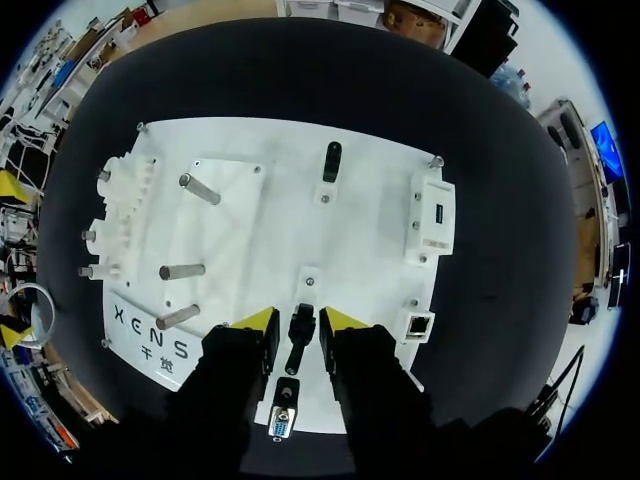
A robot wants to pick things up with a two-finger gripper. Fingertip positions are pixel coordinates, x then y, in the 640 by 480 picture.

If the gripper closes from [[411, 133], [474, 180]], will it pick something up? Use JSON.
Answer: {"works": false, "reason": "misses"}

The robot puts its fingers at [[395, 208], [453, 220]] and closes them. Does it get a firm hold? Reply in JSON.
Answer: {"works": true}

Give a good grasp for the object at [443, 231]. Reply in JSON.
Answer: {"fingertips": [[392, 252], [455, 192]]}

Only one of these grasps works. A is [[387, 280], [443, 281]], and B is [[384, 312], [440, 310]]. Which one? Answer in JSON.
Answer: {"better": "B", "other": "misses"}

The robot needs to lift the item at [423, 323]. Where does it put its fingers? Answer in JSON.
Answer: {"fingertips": [[384, 323], [435, 325]]}

